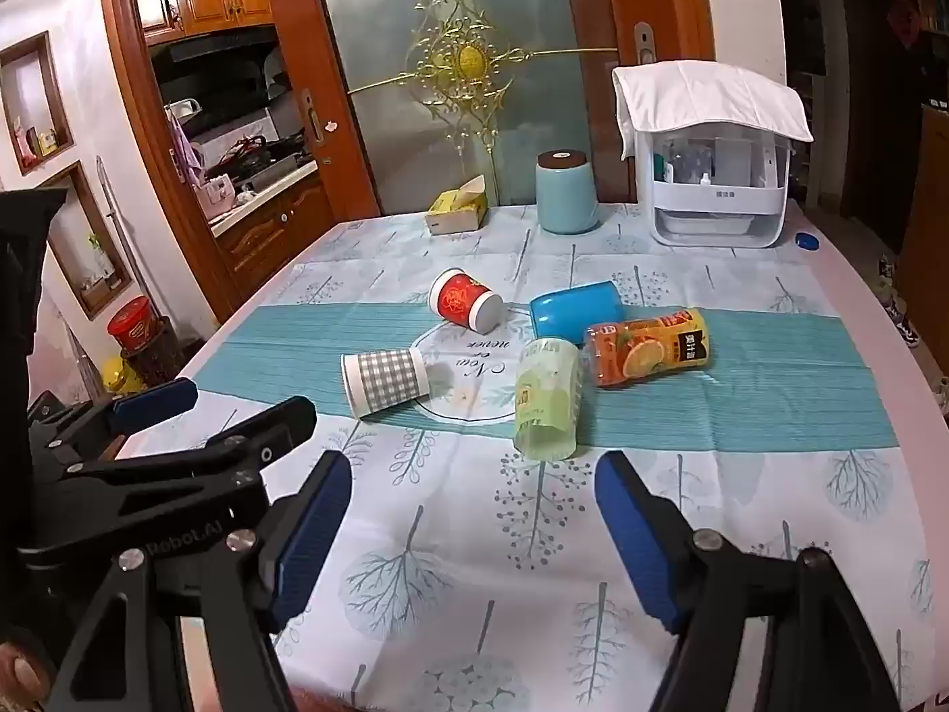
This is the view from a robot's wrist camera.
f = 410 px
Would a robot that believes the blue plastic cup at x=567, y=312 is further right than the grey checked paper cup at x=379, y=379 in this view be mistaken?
no
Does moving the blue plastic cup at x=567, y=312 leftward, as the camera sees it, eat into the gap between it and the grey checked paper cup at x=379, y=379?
yes
